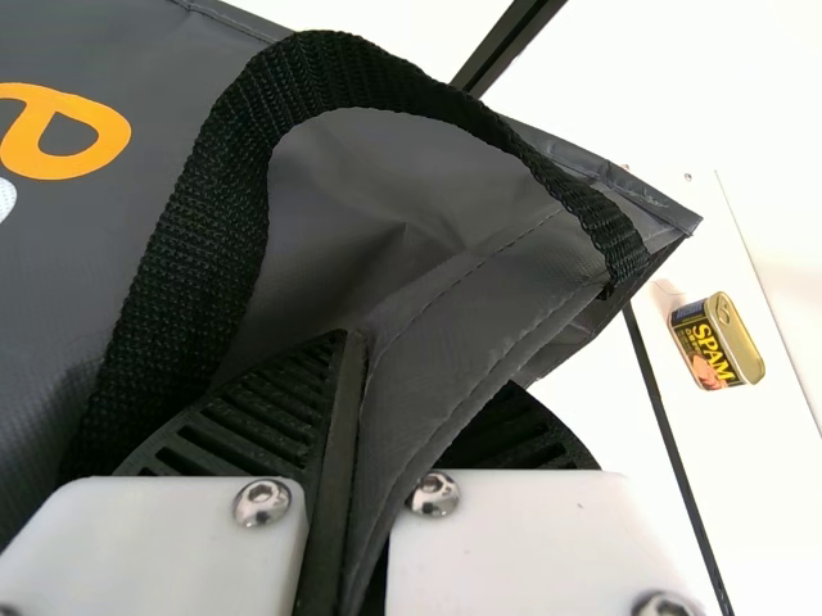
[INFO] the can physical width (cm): 7.0
